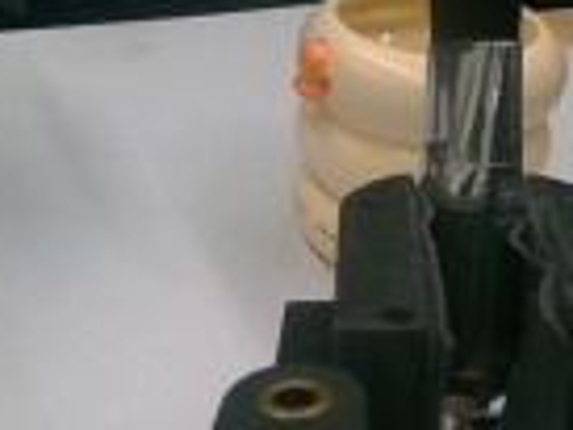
Is the makeup brush at (474, 52) nearer the camera than pixel (2, 202) is?
Yep

Is pixel (115, 73) nearer the camera than pixel (190, 206) is?
Nope

Is pixel (378, 31) nearer the camera than pixel (248, 73) is?
Yep

How far from the camera would you say pixel (198, 285) is? Reply in plain English.
360 mm or so.

Is pixel (6, 206) less than 290 mm away from where the picture was taken?
Nope

